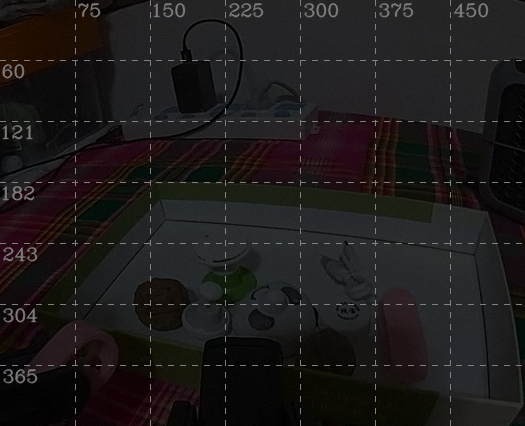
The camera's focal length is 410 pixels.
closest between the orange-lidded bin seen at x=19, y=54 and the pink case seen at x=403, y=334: the pink case
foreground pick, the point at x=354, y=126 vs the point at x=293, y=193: the point at x=293, y=193
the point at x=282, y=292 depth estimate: 21 centimetres
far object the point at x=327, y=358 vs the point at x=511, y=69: the point at x=511, y=69
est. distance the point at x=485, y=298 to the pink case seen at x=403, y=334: 8 centimetres
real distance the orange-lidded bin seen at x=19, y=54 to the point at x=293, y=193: 43 centimetres
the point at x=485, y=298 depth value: 21 centimetres
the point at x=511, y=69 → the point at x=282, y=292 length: 24 centimetres
